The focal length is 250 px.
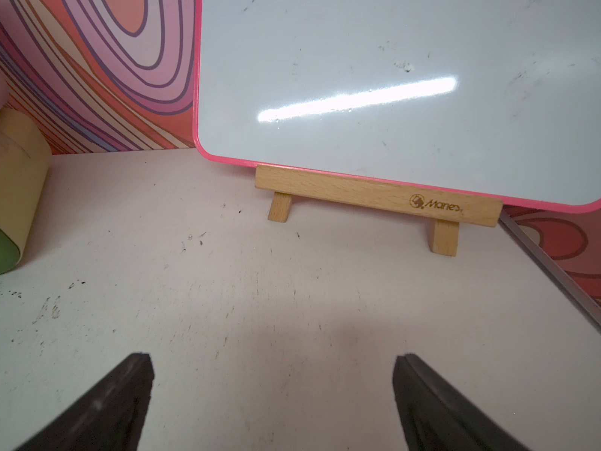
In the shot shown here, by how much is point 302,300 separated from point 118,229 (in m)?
0.20

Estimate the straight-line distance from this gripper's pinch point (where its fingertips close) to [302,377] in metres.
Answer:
0.09

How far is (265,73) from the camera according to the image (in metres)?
0.23

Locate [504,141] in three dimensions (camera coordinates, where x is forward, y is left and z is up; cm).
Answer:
(20.6, -15.1, 5.9)

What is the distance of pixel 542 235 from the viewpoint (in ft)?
0.93

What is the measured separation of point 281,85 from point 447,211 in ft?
0.56

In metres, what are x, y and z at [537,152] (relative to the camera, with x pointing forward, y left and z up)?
(0.204, -0.172, 0.050)

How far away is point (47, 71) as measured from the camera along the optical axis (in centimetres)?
31.3

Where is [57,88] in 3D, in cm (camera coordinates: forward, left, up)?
(32.6, 34.7, 18.3)

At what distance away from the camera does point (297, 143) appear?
232 millimetres

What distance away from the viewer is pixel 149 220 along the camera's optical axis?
260mm

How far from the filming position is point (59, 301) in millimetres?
192

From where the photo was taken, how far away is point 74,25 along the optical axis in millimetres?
289

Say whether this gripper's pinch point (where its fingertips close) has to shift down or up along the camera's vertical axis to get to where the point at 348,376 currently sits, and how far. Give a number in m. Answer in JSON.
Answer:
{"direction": "down", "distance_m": 0.042}

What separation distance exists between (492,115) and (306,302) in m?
0.19

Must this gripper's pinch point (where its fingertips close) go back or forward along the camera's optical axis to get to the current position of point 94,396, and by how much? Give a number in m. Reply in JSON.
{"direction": "back", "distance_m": 0.029}

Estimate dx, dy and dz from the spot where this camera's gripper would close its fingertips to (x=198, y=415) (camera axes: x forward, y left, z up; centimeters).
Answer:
(5.4, 5.4, -5.8)

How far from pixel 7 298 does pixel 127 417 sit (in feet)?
0.74

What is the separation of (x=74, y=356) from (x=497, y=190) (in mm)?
337

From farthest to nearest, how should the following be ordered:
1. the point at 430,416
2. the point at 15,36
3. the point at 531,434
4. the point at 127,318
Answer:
the point at 15,36, the point at 127,318, the point at 531,434, the point at 430,416

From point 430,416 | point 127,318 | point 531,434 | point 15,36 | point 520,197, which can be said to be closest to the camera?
point 430,416

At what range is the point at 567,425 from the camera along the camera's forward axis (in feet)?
0.53

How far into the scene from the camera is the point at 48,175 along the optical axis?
31.1cm

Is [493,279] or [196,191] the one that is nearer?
[493,279]

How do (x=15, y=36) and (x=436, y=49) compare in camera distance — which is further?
(x=15, y=36)

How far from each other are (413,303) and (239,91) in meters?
0.23

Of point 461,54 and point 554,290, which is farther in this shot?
point 554,290
